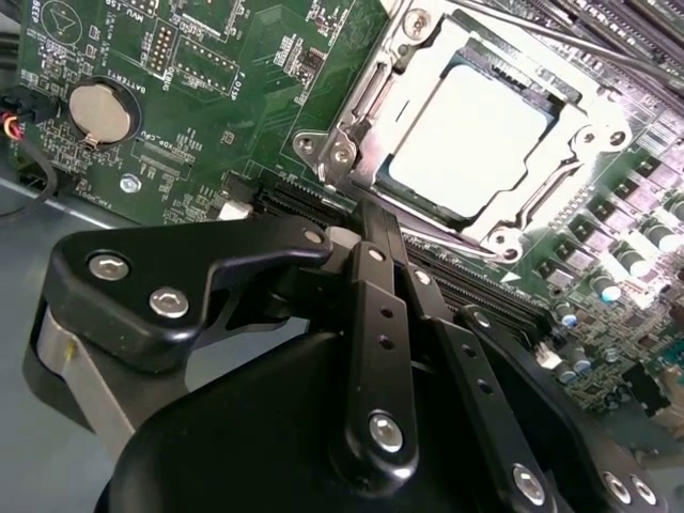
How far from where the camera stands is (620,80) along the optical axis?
0.446 feet

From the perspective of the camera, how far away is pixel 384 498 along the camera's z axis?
0.198 feet

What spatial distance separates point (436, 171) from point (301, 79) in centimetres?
5.5

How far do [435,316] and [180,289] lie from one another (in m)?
0.06

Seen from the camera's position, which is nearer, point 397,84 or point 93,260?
point 93,260

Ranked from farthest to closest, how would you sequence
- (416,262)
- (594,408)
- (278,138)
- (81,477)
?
(81,477) > (594,408) > (416,262) > (278,138)

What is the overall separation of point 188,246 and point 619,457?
0.10 metres

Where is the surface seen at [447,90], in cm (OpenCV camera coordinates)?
(3.4, -5.1, 13.2)

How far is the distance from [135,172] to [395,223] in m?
0.10

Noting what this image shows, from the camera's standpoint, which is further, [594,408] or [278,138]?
[594,408]

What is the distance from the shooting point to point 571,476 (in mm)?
81

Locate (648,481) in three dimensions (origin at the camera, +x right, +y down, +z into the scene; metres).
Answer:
(0.060, 0.044, 0.082)

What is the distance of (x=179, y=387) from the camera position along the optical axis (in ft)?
0.23

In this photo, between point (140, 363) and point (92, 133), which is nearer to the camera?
point (140, 363)

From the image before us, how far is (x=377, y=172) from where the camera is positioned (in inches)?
5.94

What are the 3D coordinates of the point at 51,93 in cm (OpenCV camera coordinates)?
(-9.9, -5.5, 14.4)

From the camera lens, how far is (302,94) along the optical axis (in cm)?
14.2

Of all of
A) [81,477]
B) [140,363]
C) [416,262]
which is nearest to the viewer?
[140,363]

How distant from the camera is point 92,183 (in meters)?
0.16

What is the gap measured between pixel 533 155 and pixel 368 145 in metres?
0.06

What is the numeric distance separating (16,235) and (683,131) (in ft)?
0.76

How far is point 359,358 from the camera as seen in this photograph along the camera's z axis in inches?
2.94

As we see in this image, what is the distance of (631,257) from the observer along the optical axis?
169 millimetres
